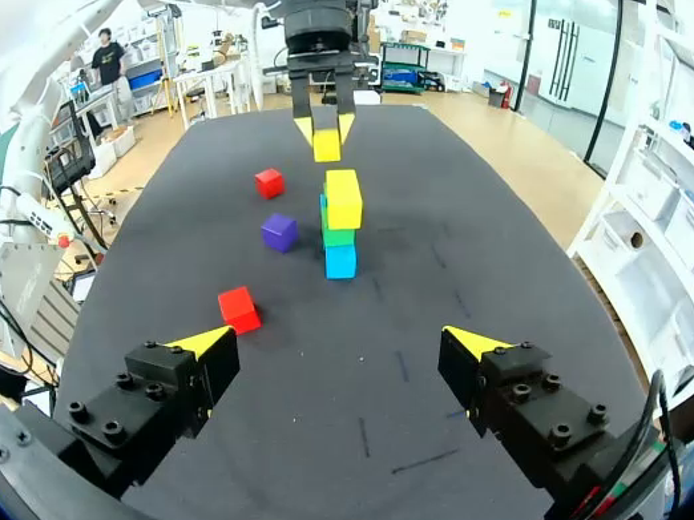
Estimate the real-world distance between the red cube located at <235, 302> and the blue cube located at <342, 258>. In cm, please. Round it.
approx 11 cm
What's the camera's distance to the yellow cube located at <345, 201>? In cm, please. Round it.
25 cm, roughly.
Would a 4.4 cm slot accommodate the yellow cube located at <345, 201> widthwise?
Yes.
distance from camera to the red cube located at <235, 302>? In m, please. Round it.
The camera is 0.24 m from the red cube located at <235, 302>.
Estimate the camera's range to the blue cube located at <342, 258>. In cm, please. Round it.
29 cm or so.
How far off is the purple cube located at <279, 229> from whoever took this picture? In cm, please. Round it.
I'd estimate 31 cm.
